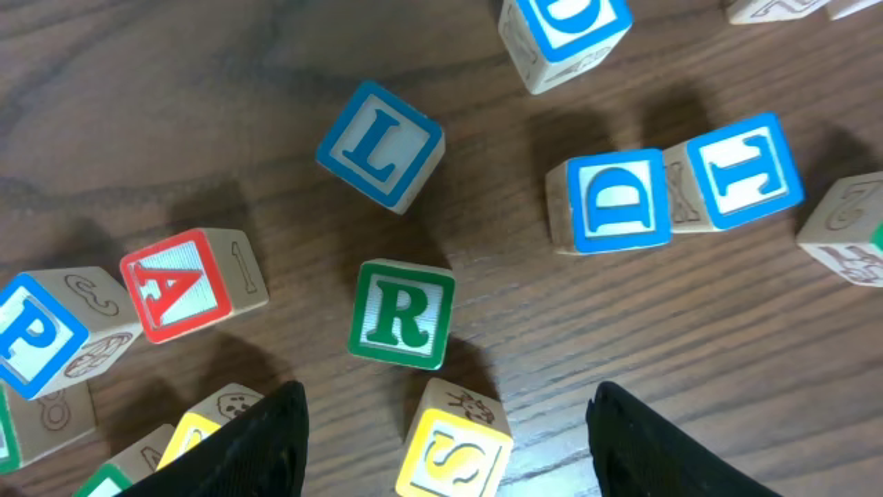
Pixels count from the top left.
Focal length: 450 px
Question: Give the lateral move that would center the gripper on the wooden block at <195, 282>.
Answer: Looks like 0.077 meters left.

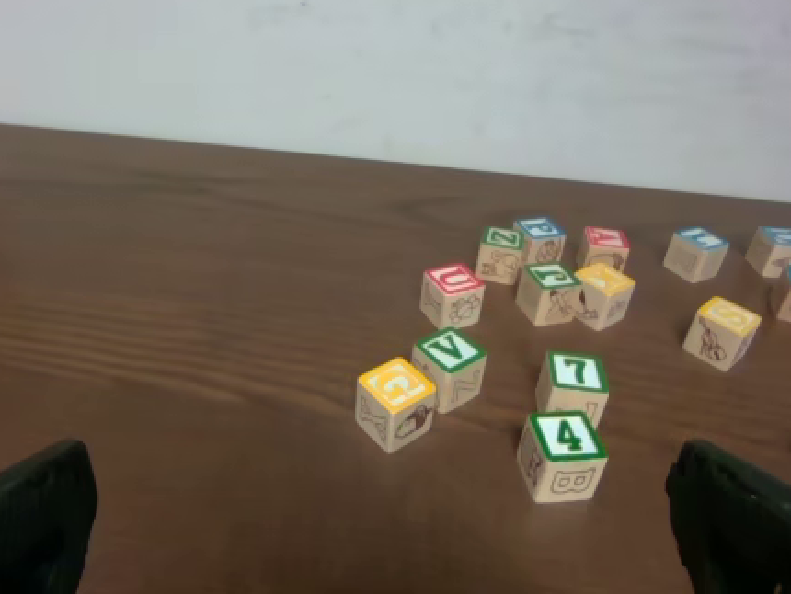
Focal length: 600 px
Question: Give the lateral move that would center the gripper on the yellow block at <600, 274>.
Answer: Looks like 0.150 meters right.

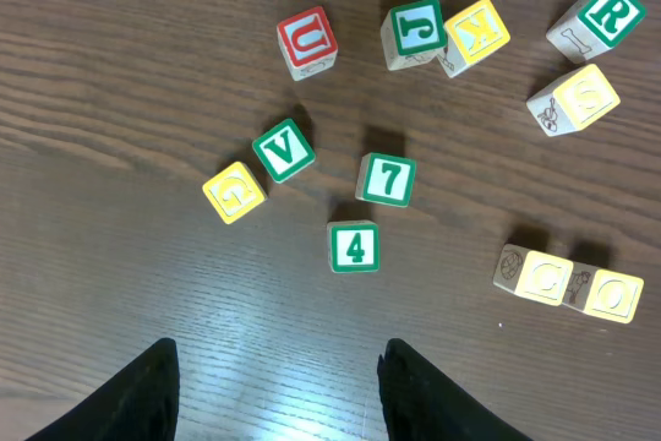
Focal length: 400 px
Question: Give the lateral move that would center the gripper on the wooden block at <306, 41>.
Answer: Looks like 0.019 meters right.

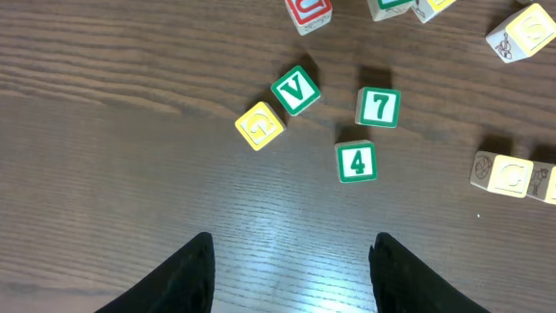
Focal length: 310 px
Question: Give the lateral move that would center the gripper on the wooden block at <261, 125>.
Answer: Looks like 0.023 meters left.

